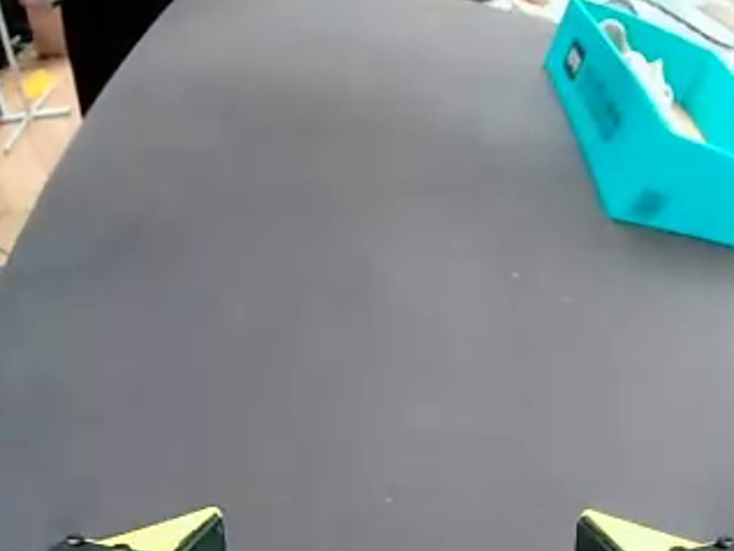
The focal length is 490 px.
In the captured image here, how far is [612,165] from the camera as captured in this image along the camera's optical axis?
51.2 cm

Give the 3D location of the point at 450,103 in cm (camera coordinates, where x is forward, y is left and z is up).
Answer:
(60.7, -10.5, 22.9)

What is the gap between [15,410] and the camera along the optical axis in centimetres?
31.6

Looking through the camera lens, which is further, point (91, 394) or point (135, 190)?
point (135, 190)

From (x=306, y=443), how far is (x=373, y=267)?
0.169 metres

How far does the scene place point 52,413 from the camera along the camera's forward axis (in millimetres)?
321

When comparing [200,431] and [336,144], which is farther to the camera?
[336,144]

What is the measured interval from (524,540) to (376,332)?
20.2cm

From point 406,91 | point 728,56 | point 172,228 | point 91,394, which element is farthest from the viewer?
point 728,56

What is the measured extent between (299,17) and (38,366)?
647mm

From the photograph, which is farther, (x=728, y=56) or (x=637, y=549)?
(x=728, y=56)

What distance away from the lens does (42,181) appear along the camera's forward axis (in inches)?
58.88

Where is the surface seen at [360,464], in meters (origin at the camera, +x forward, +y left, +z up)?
(0.330, 0.006, -0.134)

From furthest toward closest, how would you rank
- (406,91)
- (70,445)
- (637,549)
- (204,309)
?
(406,91), (204,309), (70,445), (637,549)

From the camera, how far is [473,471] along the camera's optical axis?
334 mm

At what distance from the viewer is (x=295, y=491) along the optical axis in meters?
0.313

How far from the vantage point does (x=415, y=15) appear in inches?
30.52

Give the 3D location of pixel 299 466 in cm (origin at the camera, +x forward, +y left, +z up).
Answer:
(32.4, 4.9, -13.4)

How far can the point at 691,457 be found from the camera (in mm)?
352

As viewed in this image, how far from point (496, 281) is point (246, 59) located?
467 millimetres

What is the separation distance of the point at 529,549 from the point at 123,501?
0.983ft

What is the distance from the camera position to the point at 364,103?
0.584m

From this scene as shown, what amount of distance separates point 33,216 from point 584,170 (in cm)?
64.6
